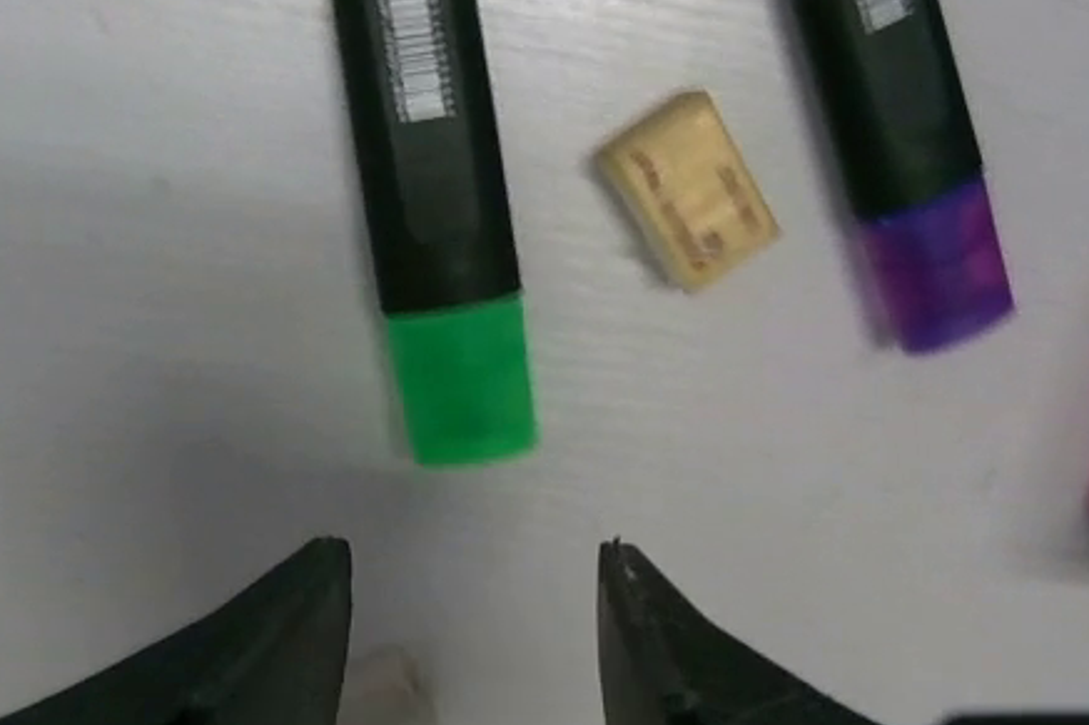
Let me know the length of the beige eraser at pixel x=676, y=168. Answer in centimeters. A rough figure will do. Don't use digits. Answer: Three centimetres
Edge to edge, how wide is the beige eraser at pixel x=676, y=168, in centimeters? A rough figure will do. Don't use digits. Answer: Two centimetres
What's the distance from my viewpoint to the green highlighter at pixel x=427, y=138, in centimeters? A rough figure will do. Don't use digits. Answer: Seventeen centimetres
Measure how far the green highlighter at pixel x=427, y=138 and the beige eraser at pixel x=676, y=168 are from each other. Answer in centimeters. A rough figure will do. Don't use digits. Answer: Five centimetres
